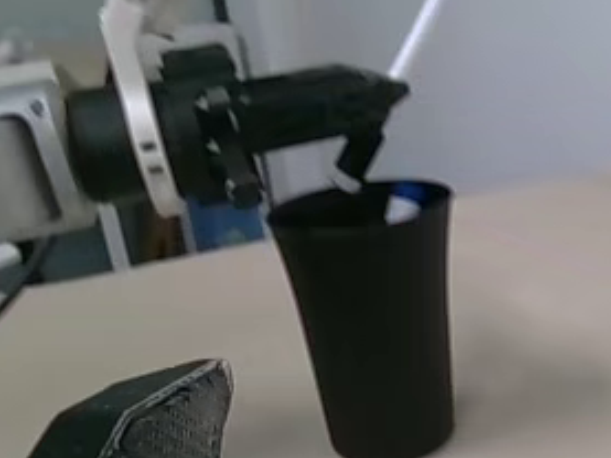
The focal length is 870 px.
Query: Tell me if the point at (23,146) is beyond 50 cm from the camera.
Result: no
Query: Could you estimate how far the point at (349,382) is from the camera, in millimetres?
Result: About 397 mm from the camera.
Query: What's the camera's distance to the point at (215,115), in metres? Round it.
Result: Estimated at 0.35 m.
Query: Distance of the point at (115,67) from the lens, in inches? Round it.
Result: Depth: 14 in.
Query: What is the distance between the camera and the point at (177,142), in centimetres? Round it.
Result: Roughly 36 cm from the viewpoint.
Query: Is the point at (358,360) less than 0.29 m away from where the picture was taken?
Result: no
